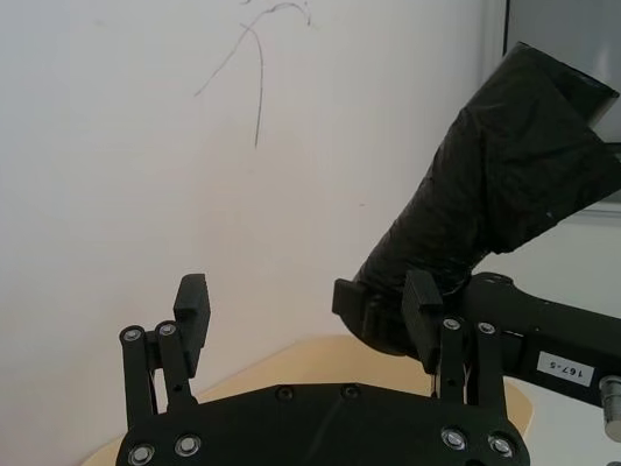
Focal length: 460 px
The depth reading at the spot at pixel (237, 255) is 0.441 m.
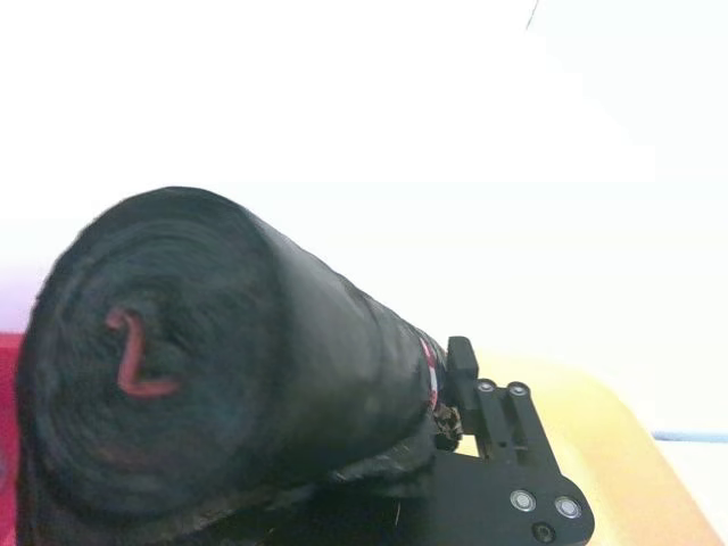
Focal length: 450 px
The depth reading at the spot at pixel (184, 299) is 0.061 m.
